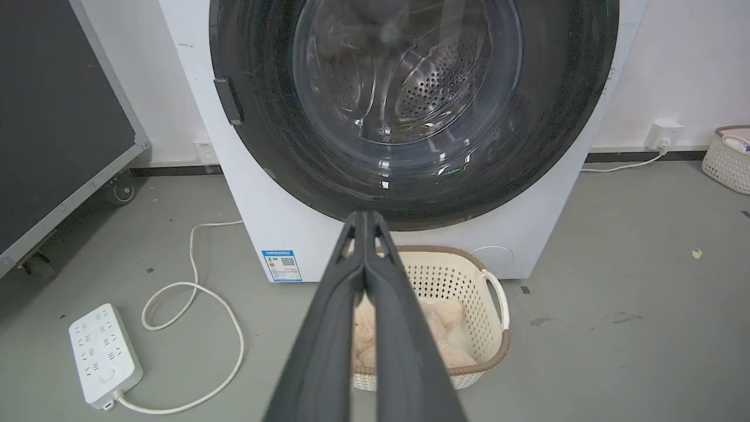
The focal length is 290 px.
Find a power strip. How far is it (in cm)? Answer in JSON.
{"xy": [110, 371], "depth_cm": 53.8}
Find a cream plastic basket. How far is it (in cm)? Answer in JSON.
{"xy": [449, 274], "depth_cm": 59.6}
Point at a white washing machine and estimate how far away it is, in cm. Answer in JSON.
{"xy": [410, 109], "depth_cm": 45.6}
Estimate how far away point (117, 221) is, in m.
0.967
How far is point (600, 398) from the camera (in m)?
0.482
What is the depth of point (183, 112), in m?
1.004
